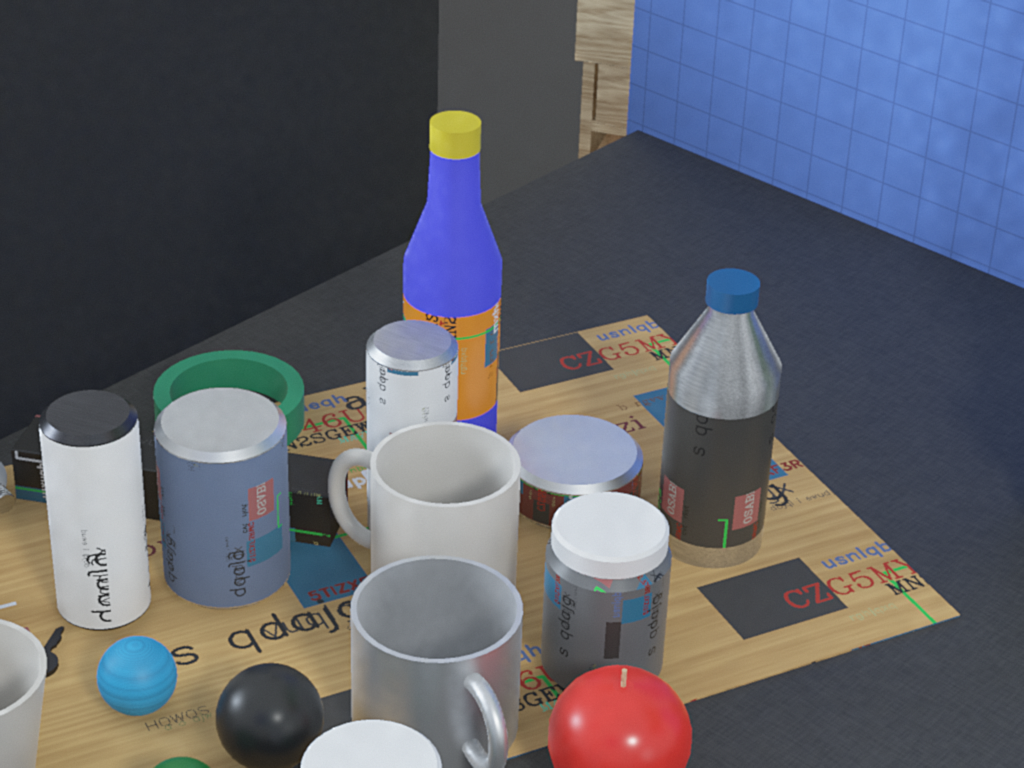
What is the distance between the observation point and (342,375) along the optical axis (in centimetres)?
149.0

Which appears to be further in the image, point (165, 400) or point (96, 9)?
point (96, 9)

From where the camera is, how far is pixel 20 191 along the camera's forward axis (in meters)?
1.675

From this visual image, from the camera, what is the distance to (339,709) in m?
1.203

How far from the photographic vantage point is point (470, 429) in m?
1.268

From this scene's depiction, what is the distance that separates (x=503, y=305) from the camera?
5.169ft

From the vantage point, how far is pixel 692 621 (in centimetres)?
127.7

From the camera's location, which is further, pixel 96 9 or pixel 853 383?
pixel 96 9

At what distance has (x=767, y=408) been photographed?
1271 millimetres

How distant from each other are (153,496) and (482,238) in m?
0.253

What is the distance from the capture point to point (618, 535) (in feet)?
3.867

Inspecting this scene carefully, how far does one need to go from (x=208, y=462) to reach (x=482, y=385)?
22.0 centimetres

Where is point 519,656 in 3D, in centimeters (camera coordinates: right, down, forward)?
(0.4, 14.3, 116.0)

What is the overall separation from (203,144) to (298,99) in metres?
0.106

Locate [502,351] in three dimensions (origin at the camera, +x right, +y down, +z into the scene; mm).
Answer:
(-7, -22, 1521)

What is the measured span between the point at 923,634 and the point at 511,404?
332mm

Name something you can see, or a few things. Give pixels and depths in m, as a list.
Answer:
- jar (605,586): 1.170 m
- can (223,497): 1.225 m
